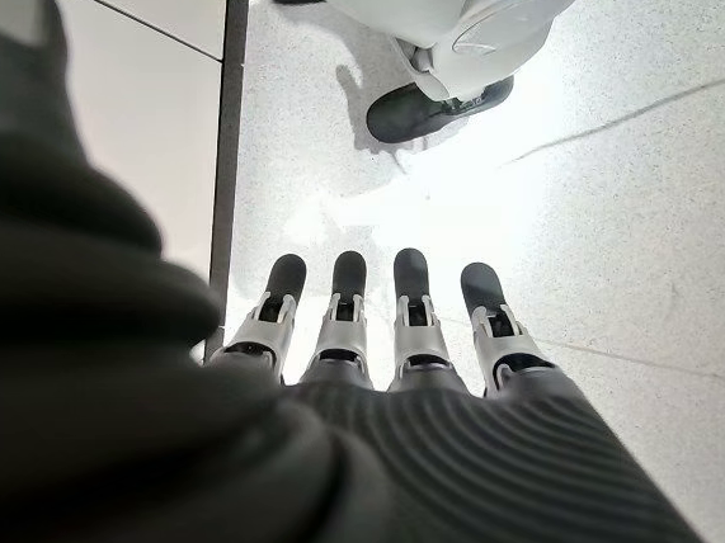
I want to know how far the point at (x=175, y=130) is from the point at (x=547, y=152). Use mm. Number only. 429
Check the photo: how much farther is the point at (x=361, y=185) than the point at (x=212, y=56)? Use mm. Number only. 94
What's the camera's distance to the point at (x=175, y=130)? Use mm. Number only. 375
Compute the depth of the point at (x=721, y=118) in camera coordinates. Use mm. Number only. 434
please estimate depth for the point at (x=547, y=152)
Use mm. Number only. 475
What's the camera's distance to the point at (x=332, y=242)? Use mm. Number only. 521
